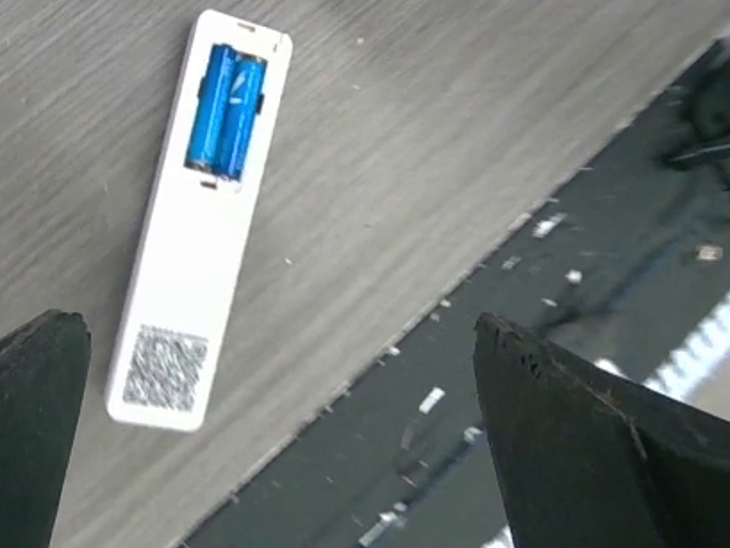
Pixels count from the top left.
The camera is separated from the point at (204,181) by 24cm.
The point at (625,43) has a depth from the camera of 33cm.
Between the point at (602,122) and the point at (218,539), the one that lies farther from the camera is the point at (602,122).
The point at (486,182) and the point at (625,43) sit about 10cm from each other.
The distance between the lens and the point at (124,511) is 26cm.
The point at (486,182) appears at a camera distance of 31cm.
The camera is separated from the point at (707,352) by 37cm.
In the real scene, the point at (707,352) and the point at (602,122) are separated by 13cm, point to point.
